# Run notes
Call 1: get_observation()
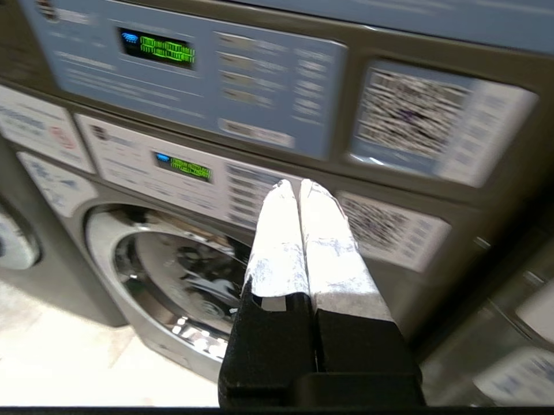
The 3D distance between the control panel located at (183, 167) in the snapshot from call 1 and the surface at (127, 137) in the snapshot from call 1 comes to 0.069 meters.
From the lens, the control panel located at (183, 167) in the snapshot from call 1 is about 0.413 meters away.
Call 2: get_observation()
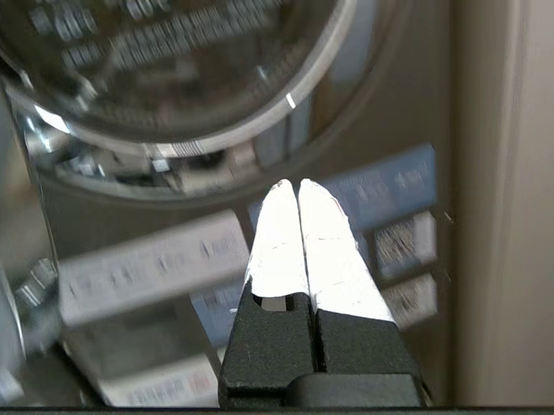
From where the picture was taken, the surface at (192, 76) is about 0.408 meters away.
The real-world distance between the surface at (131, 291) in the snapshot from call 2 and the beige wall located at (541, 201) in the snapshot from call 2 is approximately 0.658 meters.
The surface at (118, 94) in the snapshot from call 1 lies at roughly 0.359 meters from the camera.
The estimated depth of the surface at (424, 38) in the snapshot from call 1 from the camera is 0.241 meters.
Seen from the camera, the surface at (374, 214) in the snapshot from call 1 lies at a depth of 0.381 meters.
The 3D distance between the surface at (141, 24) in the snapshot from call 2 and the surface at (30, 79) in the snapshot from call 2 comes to 0.125 meters.
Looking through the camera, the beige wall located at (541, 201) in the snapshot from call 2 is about 0.625 meters away.
